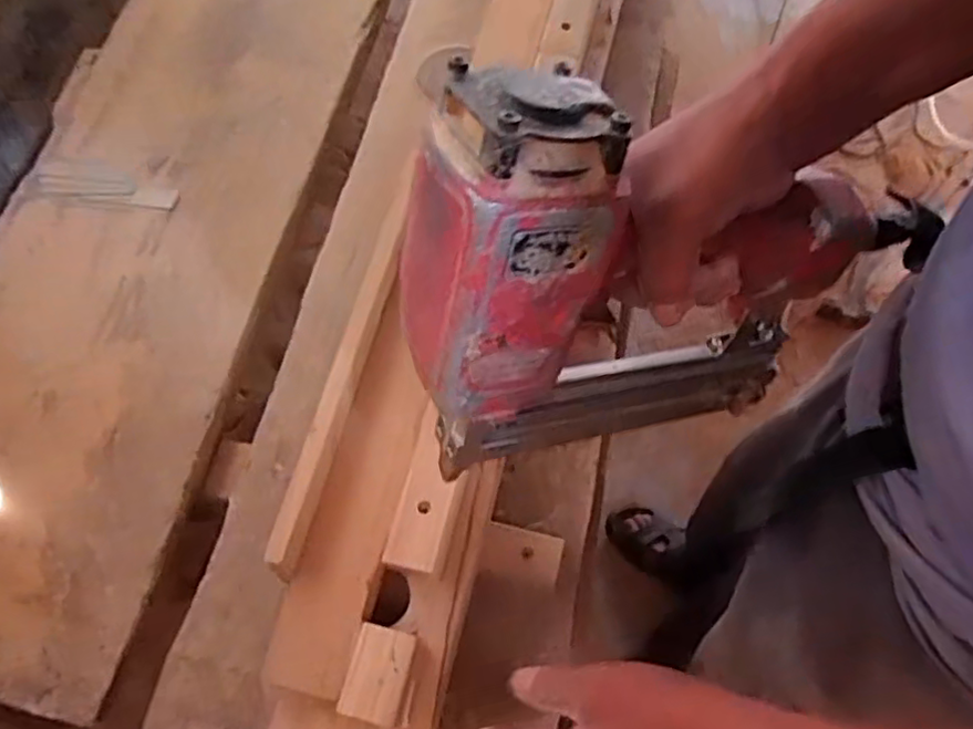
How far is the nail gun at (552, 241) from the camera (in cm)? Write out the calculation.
Edges: (405, 228), (944, 228)
Real size ≈ 28.2 cm
Size in the image = 944 - 405 = 539 px
Focal length ≈ 710 px
Distance = focal length × real size / size in the image = 710 × 28.2 / 539 = 37.1 cm
